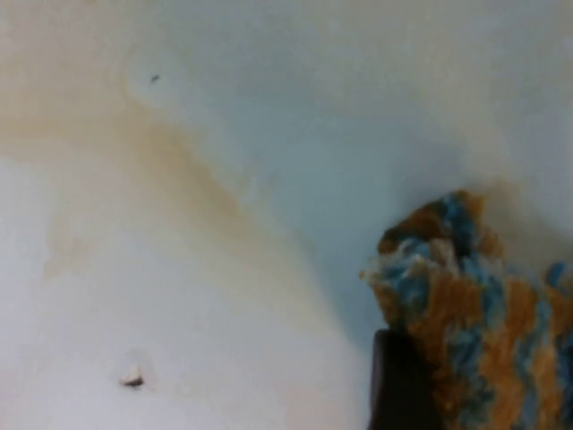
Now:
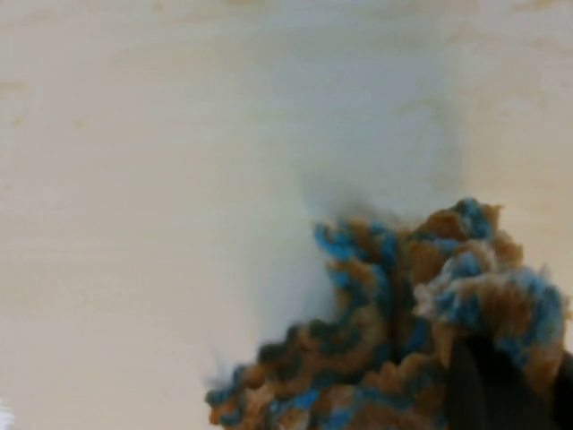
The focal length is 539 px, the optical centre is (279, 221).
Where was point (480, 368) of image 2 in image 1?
on the gripper
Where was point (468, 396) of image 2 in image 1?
on the gripper
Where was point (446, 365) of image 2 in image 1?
on the gripper
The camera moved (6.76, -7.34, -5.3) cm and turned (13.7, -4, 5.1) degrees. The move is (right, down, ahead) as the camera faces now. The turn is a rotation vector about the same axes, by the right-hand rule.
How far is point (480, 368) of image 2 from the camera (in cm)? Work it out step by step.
In image 1: it moves with the camera, so can't triangulate
Depth: about 9.5 cm
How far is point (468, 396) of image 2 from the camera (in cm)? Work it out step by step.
In image 1: it moves with the camera, so can't triangulate
Depth: about 9.7 cm
